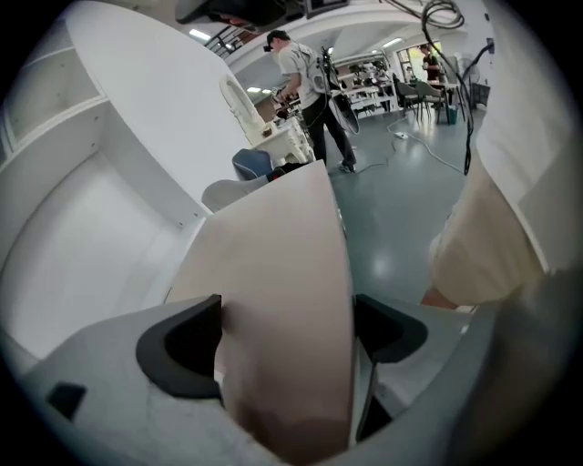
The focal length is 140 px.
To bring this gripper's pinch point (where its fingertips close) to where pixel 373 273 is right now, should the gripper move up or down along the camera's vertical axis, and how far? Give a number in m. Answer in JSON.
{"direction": "down", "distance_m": 0.221}

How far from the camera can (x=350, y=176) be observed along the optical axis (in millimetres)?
1457

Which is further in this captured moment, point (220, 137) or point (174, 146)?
point (220, 137)

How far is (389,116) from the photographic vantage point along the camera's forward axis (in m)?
2.225

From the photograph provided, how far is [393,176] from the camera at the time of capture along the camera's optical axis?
117.8 cm

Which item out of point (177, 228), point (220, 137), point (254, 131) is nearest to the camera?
point (177, 228)

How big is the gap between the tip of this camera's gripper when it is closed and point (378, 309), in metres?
0.061

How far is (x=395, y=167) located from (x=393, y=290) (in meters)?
1.342

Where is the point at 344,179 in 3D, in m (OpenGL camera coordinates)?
(0.607, 0.573, -1.454)

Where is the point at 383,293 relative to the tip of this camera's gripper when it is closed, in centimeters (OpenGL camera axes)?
(52.5, -31.7, -56.3)

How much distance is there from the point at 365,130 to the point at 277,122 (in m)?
2.014

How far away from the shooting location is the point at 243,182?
0.819 meters

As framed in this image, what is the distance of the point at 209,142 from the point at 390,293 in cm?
148.5

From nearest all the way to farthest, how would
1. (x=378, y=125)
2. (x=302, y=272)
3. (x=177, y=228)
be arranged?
1. (x=302, y=272)
2. (x=177, y=228)
3. (x=378, y=125)

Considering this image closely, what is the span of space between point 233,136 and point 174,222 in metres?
0.961

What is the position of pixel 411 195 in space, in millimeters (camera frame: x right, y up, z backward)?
(1054, 307, -965)

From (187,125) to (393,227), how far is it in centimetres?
155.9

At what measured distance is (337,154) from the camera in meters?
1.899

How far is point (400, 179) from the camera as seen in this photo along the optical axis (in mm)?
1114

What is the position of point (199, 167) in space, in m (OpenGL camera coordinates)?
(-0.528, 0.366, -0.671)

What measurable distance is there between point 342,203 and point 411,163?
3.295 feet

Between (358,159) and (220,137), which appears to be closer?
(220,137)

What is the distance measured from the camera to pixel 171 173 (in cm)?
30.9

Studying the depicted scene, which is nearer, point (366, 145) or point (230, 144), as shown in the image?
point (230, 144)

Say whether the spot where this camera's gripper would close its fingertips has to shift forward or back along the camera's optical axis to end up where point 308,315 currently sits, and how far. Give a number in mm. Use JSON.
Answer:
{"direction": "back", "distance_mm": 27}

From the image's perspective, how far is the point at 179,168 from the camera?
0.552m

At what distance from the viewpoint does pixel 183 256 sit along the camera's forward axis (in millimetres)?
323
